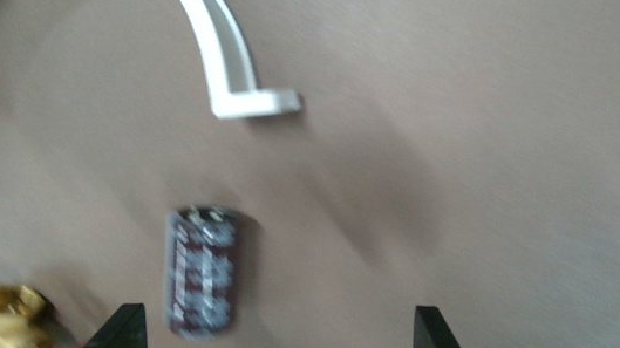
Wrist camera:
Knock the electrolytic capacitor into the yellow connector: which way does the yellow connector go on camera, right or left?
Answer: left
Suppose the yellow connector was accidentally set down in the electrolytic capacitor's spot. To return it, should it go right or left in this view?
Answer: left
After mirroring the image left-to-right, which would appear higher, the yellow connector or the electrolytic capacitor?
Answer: the electrolytic capacitor
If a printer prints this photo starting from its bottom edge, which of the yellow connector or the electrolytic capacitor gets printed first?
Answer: the yellow connector
